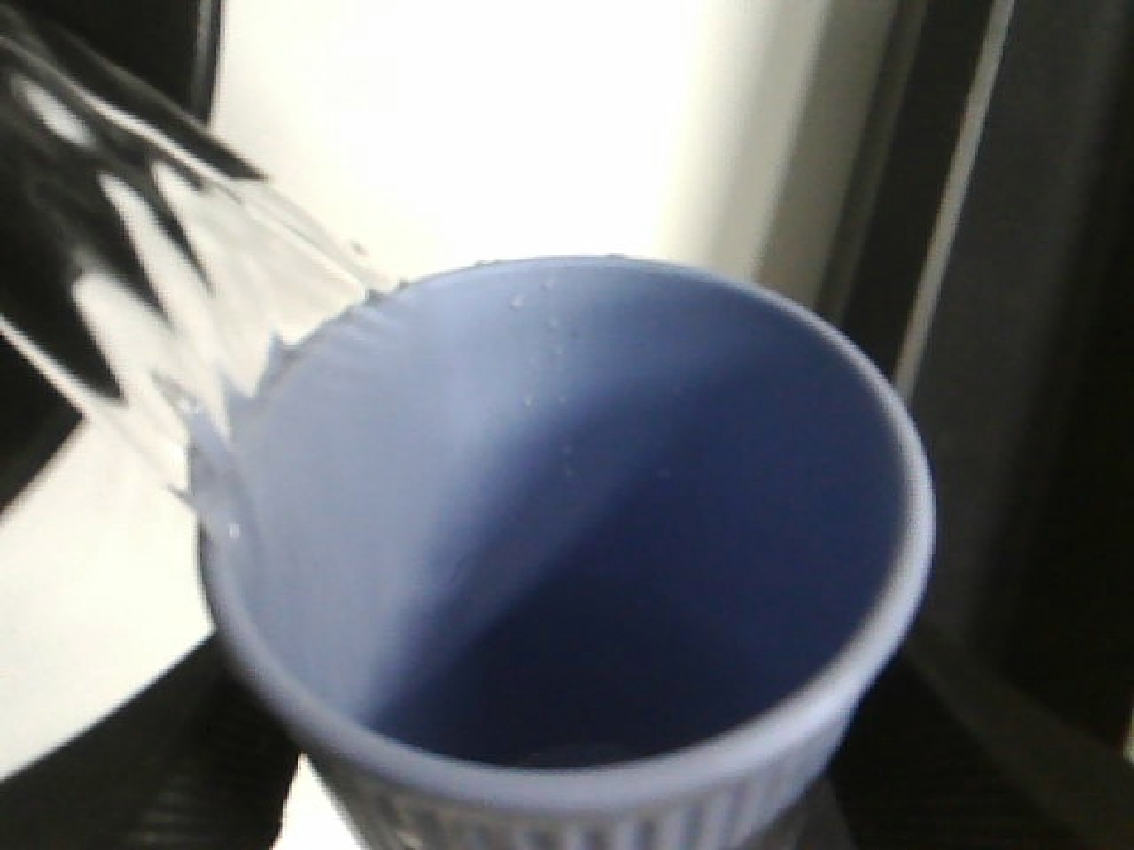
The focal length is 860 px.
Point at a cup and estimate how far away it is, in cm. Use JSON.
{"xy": [569, 549], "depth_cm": 15.7}
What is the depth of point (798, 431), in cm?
12.9
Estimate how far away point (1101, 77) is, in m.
0.30
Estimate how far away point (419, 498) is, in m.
0.14
